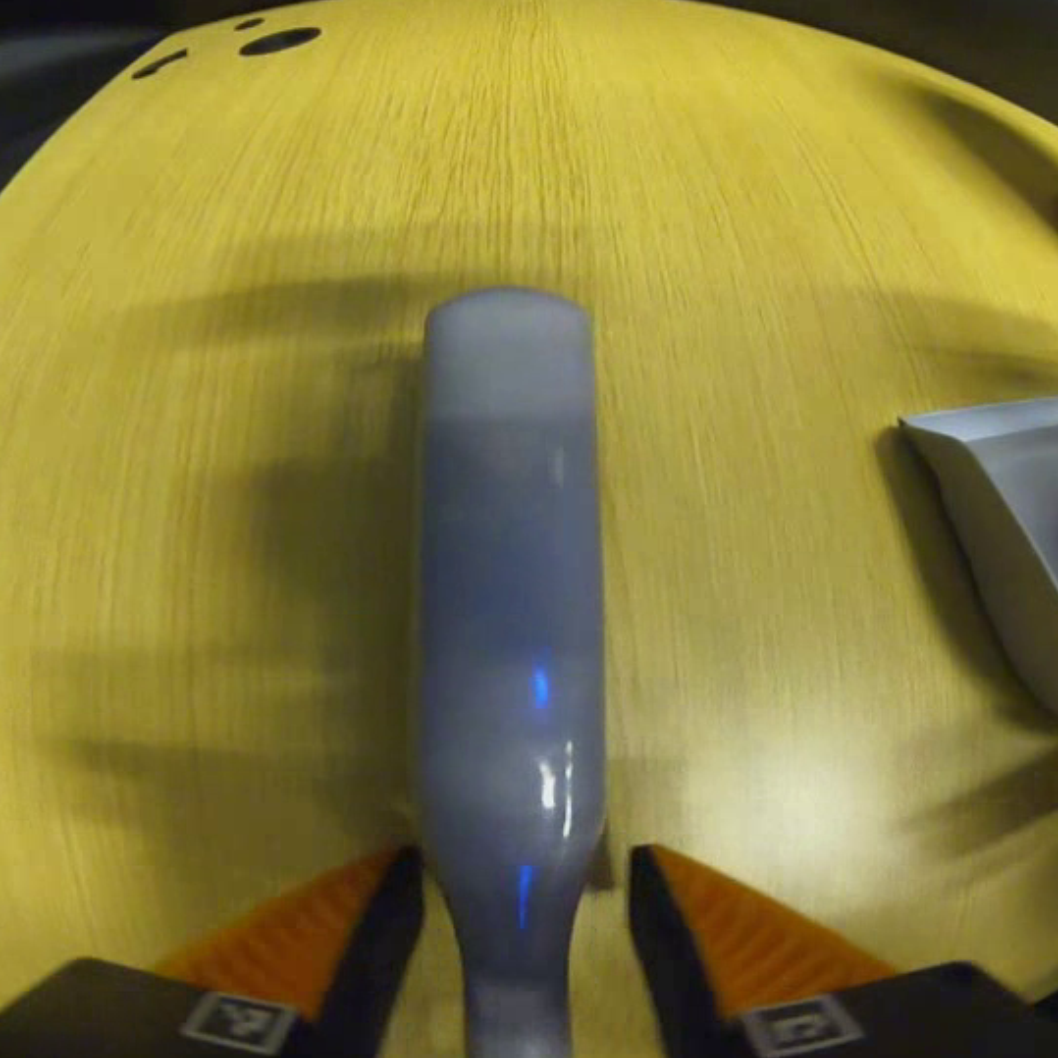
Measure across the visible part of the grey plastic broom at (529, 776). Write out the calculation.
Actual size ~ 3.5 cm
Edge pixels: (417, 776), (603, 776)
Size in the image = 603 - 417 = 186 px
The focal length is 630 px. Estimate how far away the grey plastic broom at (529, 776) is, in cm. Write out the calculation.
Distance from the camera = focal length * actual size / size in the image = 630 * 3.5 / 186 = 11.9 cm
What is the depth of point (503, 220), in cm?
18.5
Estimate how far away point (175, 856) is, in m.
0.14
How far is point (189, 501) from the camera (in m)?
0.16
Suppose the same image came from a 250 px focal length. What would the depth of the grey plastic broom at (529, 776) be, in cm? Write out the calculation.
Distance from the camera = focal length * actual size / size in the image = 250 * 3.5 / 186 = 4.7 cm
